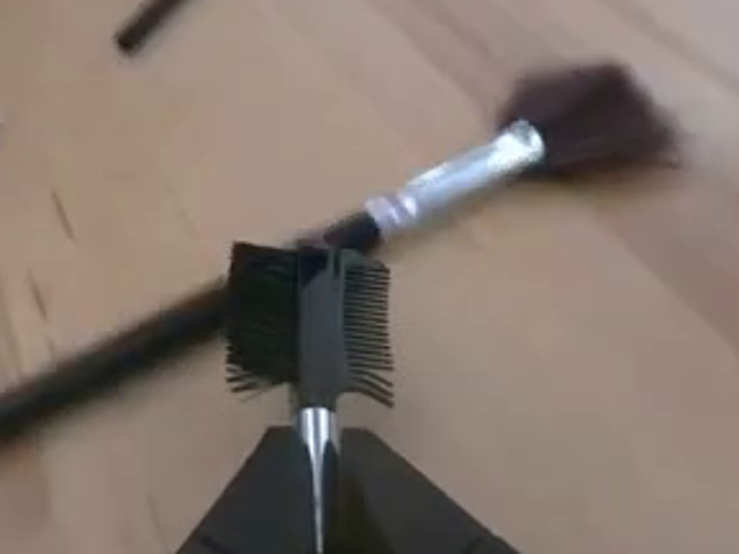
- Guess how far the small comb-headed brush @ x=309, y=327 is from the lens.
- approximately 5.0 inches
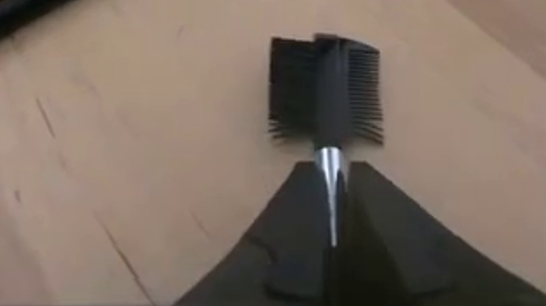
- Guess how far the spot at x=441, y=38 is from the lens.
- approximately 3.9 inches
